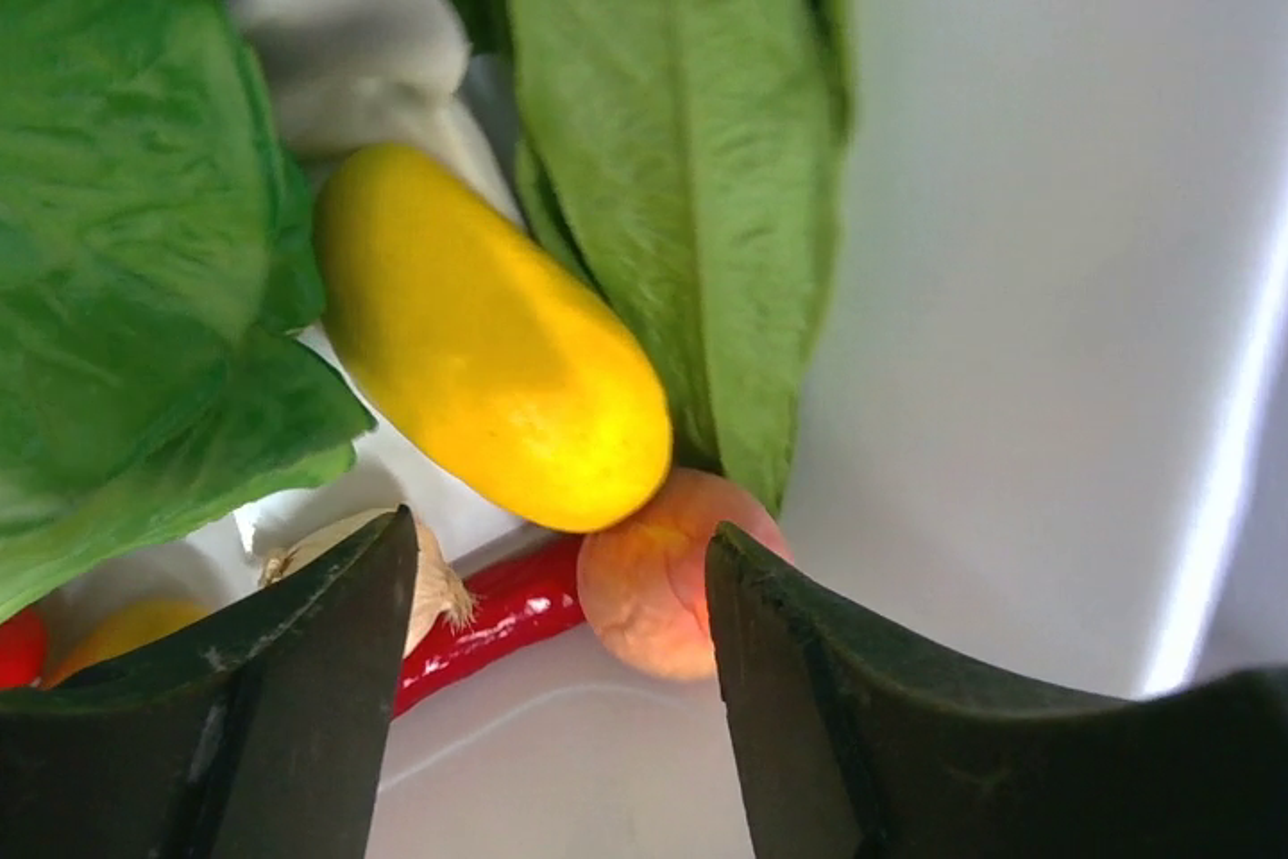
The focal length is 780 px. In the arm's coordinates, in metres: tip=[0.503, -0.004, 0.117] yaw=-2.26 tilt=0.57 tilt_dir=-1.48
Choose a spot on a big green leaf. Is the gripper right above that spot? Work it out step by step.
Big green leaf: at (36, 287)
Where the gripper would land: (488, 444)
Offset right in the picture ≈ -0.073 m
Offset up in the picture ≈ 0.055 m
Picture right, in the arm's axes = (cos(yaw), sin(yaw)) = (cos(-2.26), sin(-2.26)) = (-0.636, -0.772)
Picture up, in the arm's axes = (-sin(yaw), cos(yaw)) = (0.772, -0.636)
Move = offset right × picture right + offset up × picture up = -0.073 × (-0.636, -0.772) + 0.055 × (0.772, -0.636) = (0.089, 0.021) m
Goal = tip + move = (0.503, -0.004) + (0.089, 0.021) = (0.592, 0.017) m
Length of the move = √(0.089² + 0.021²) = 0.091 m
Lined up (within 0.02 m)? 0.091 ≥ 0.02, so no
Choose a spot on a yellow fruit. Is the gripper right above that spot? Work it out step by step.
Yellow fruit: at (492, 340)
Where the gripper would land: (488, 444)
Offset right in the picture ≈ 0.003 m
Offset up in the picture ≈ 0.025 m
Picture right, in the arm's axes = (cos(yaw), sin(yaw)) = (cos(-2.26), sin(-2.26)) = (-0.636, -0.772)
Picture up, in the arm's axes = (-sin(yaw), cos(yaw)) = (0.772, -0.636)
Move = offset right × picture right + offset up × picture up = 0.003 × (-0.636, -0.772) + 0.025 × (0.772, -0.636) = (0.017, -0.018) m
Goal = tip + move = (0.503, -0.004) + (0.017, -0.018) = (0.520, -0.022) m
Length of the move = √(0.017² + (-0.018)²) = 0.025 m
Lined up (within 0.02 m)? 0.025 ≥ 0.02, so no
